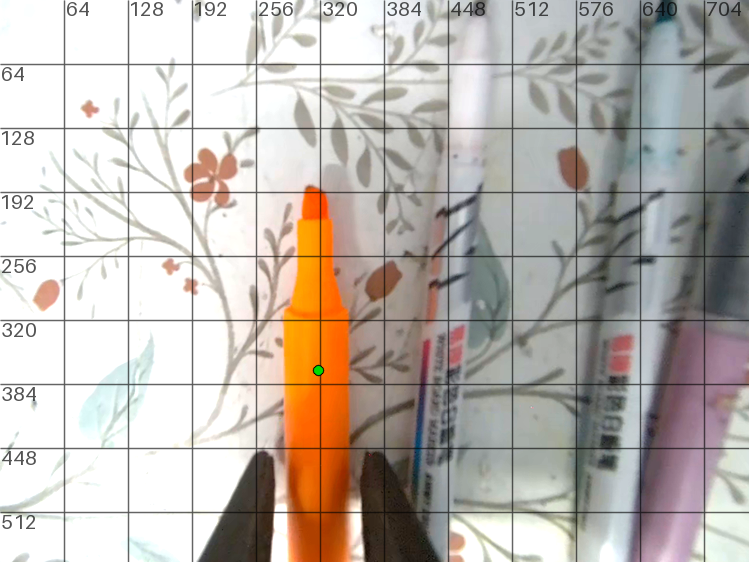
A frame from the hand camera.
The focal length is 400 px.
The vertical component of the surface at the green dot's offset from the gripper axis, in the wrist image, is 2.7 cm up.
